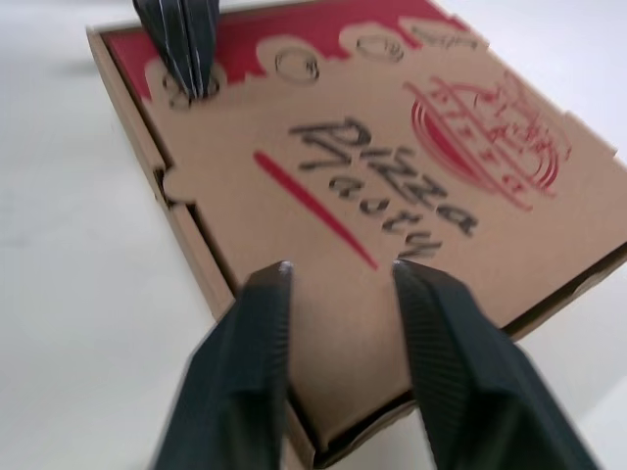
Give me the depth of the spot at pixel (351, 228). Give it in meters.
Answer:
0.127 meters
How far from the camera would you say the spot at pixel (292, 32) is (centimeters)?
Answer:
18.1 centimeters
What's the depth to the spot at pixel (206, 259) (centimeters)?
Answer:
11.5 centimeters
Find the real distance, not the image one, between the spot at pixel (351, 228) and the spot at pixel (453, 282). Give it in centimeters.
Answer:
5.1 centimeters
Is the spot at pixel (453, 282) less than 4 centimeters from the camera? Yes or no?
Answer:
no
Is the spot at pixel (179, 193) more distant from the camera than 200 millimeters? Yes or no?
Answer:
no
